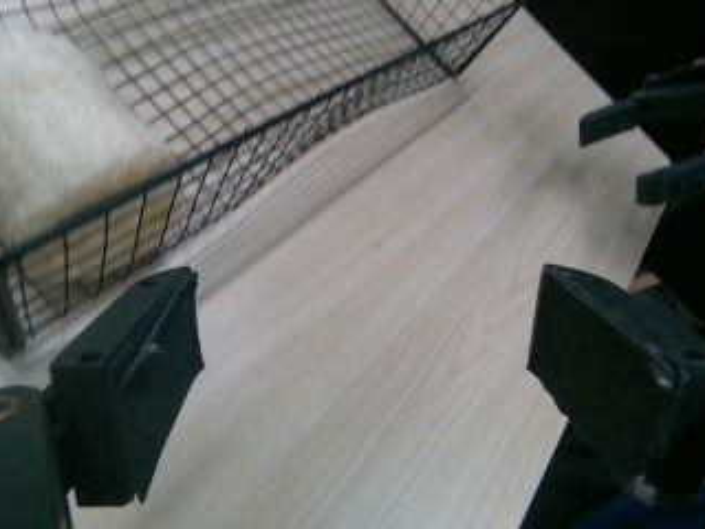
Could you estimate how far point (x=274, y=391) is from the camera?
21.0 cm.
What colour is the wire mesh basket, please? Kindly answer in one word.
Black
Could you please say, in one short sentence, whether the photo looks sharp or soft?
The photo looks rather soft and slightly blurry.
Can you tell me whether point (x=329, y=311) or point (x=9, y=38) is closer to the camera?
Point (x=9, y=38).
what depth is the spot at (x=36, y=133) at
14.3 cm.
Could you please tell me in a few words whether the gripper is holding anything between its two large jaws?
No, nothing is held.
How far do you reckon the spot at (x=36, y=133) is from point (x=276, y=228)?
12.3 cm.
